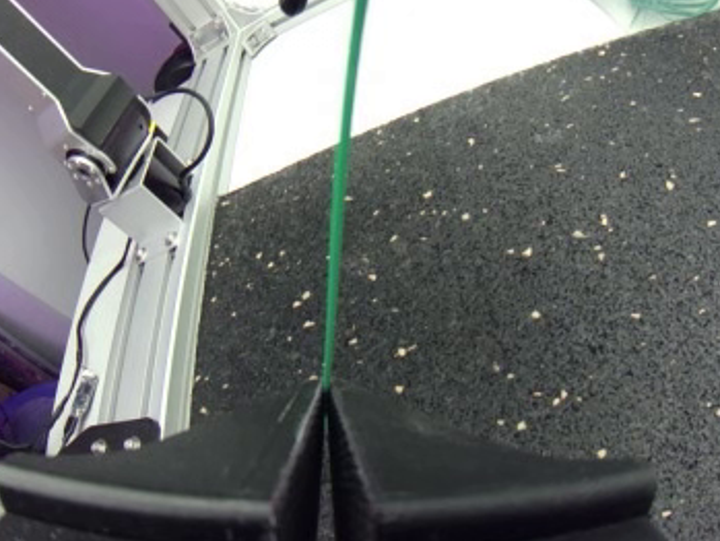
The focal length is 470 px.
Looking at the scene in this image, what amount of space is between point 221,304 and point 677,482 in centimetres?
31.9

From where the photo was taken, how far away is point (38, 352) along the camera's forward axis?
1.346 meters

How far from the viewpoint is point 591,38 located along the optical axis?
34.1 centimetres

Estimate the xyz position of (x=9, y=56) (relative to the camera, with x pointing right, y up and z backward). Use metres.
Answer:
(-0.253, 0.157, -0.245)

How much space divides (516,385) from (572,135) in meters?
0.172

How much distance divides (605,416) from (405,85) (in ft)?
1.095

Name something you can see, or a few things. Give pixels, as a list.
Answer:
- strap (343, 166)

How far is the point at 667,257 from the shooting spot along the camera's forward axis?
21.4 cm

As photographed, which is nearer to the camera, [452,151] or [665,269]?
[665,269]

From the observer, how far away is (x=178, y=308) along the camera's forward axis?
13.12 inches

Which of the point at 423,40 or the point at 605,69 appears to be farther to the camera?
the point at 423,40

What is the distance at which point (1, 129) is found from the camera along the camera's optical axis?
1186 mm

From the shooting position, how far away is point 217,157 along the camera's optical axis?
45.5cm

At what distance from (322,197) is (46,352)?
149.6 centimetres

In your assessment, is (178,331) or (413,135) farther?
(413,135)

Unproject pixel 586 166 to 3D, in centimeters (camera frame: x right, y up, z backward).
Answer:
(14.3, 6.5, -26.6)

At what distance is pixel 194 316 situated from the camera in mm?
349

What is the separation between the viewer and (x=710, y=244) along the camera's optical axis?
203mm
